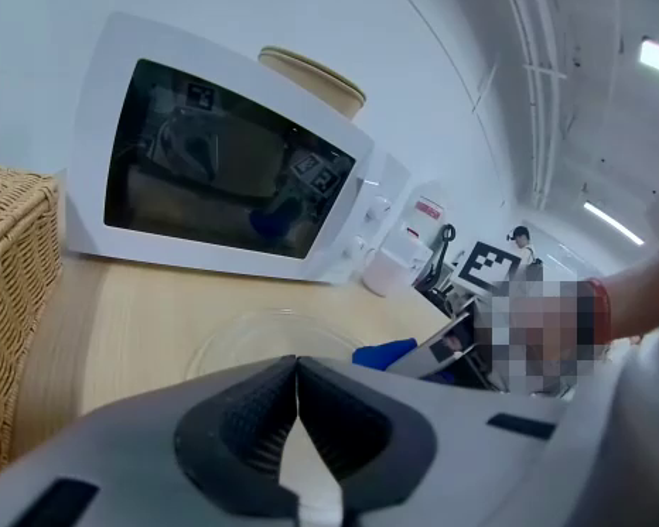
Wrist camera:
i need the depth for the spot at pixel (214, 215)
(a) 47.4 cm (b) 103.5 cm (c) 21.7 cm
(c) 21.7 cm

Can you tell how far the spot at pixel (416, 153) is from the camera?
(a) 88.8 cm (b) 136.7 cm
(b) 136.7 cm

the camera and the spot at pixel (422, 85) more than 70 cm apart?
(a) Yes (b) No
(a) Yes

